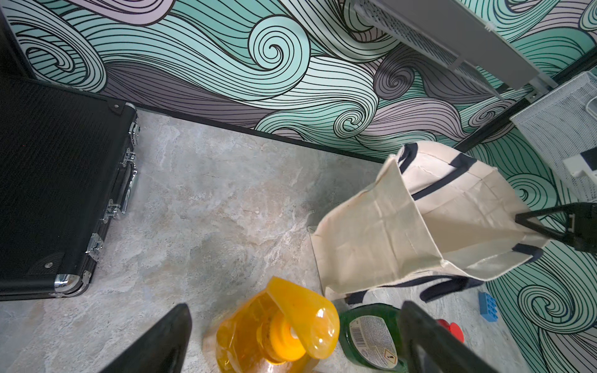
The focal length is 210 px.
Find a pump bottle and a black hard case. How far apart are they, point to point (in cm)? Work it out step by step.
Pump bottle: pixel (274, 329), depth ≈ 15.3 cm
Black hard case: pixel (54, 187), depth ≈ 27.3 cm
Offset across the image ≈ 31.5 cm
Depth offset = 27.3 - 15.3 = 12.0 cm
Straight-line distance = √(offset across the image² + depth offset²) = √(31.5² + 12.0²) = 33.7 cm
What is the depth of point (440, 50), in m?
0.333
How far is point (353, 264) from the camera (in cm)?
36.6
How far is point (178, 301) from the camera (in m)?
0.319
